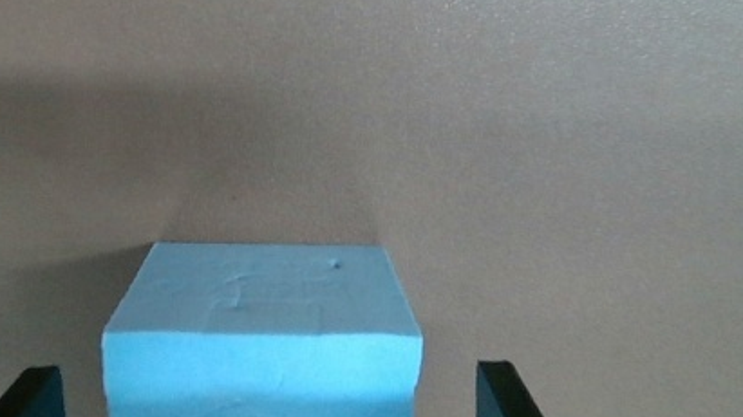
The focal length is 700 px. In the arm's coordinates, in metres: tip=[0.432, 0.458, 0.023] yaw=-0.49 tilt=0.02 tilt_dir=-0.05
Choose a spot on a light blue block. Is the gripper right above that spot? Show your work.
Light blue block: pixel (264, 408)
Where the gripper would land: (271, 376)
Error right in the picture ~ 0.001 m
Error up in the picture ~ 0.012 m, after correcting for the viewing angle (in raw pixels, the point is below the landing spot)
Picture right, in the arm's axes = (cos(yaw), sin(yaw)) = (cos(-0.49), sin(-0.49)) = (0.882, -0.471)
Picture up, in the arm's axes = (-sin(yaw), cos(yaw)) = (0.471, 0.882)
Move = error right * picture right + error up * picture up = 0.001 * (0.882, -0.471) + 0.012 * (0.471, 0.882) = (0.007, 0.010) m
New position = tip + move = (0.432, 0.458) + (0.007, 0.010) = (0.439, 0.468) m
Length of the move = sqrt(0.007**2 + 0.010**2) = 0.012 m
Lined up (within 0.02 m)? 0.012 < 0.02, so yes
